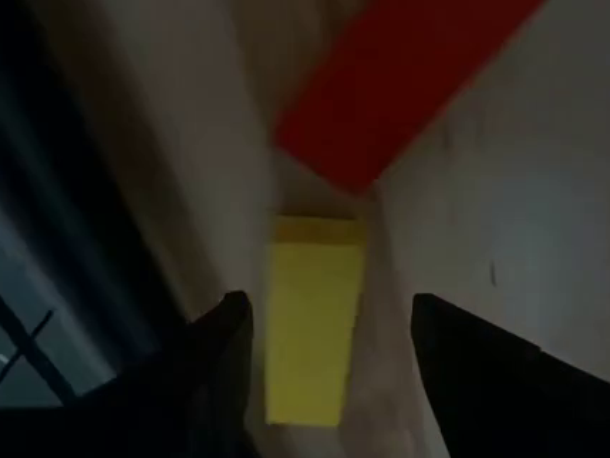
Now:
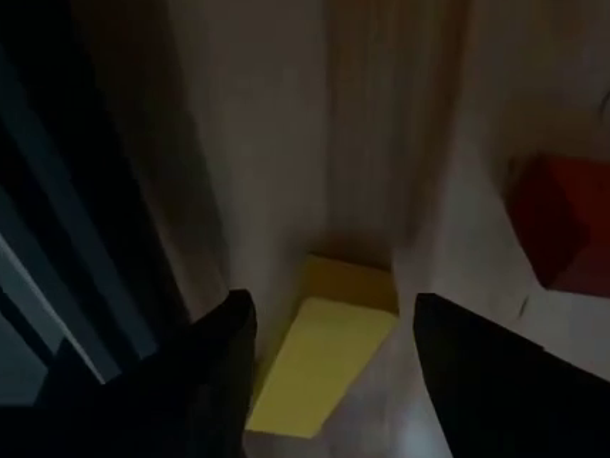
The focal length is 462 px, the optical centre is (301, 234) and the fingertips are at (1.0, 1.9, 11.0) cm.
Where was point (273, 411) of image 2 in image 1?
[288, 396]
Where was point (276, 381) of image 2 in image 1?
[277, 351]
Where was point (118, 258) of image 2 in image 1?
[105, 240]
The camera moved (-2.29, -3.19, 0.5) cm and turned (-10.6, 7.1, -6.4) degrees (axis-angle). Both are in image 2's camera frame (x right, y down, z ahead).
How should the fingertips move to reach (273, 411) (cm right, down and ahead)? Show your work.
Same point in image 1: (288, 396)
Lens distortion: small
With the camera's turn undone = (288, 396) rotated by (10.6, -7.1, 6.4) degrees = (219, 301)
Parallax in y = 301 − 411 = -110 px
Pixels from centre = 301 − 234 = 67 px
Depth = (focal length × move down − pixels from centre × move ahead) / parallax = (462 × (-3.19) − 67 × 0.5) / (-110) = (-1473.78 − 33.5) / (-110) = -1507.28 / (-110) = 13.7 cm
Right of the camera = (x − centre x) × depth / focal length = (273 − 301) × 13.7 / 462 = -0.8 cm
Down from the camera = (y − centre y) × depth / focal length = (411 − 234) × 13.7 / 462 = 5.2 cm
Offset = (right, down, depth) − fingertips = (-0.8, 5.2, 13.7) − (1.0, 1.9, 11.0) = (-1.8, 3.3, 2.7) cm
Is that point where the fingertips would close? no
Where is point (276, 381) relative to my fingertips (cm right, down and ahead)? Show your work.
Same point in image 1: (277, 351)
Lens distortion: small
With the camera's turn undone = (277, 351) rotated by (10.6, -7.1, 6.4) degrees = (212, 258)
Parallax in y = 258 − 381 = -123 px
Pixels from centre = 258 − 234 = 24 px
Depth = (focal length × move down − pixels from centre × move ahead) / parallax = (462 × (-3.19) − 24 × 0.5) / (-123) = (-1473.78 − 12) / (-123) = -1485.78 / (-123) = 12.1 cm
Right of the camera = (x − centre x) × depth / focal length = (276 − 301) × 12.1 / 462 = -0.7 cm
Down from the camera = (y − centre y) × depth / focal length = (381 − 234) × 12.1 / 462 = 3.9 cm
Offset = (right, down, depth) − fingertips = (-0.7, 3.9, 12.1) − (1.0, 1.9, 11.0) = (-1.7, 2.0, 1.1) cm
Is that point where the fingertips would close? no
